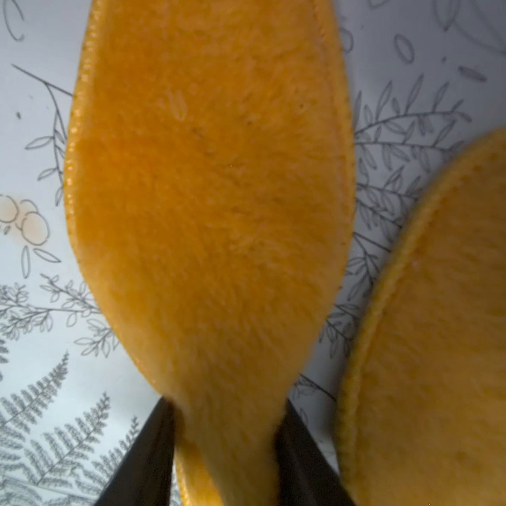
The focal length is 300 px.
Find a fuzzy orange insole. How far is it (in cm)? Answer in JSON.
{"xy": [229, 53], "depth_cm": 7.5}
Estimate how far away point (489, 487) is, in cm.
8.4
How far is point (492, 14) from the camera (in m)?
0.075
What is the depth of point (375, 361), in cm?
8.5
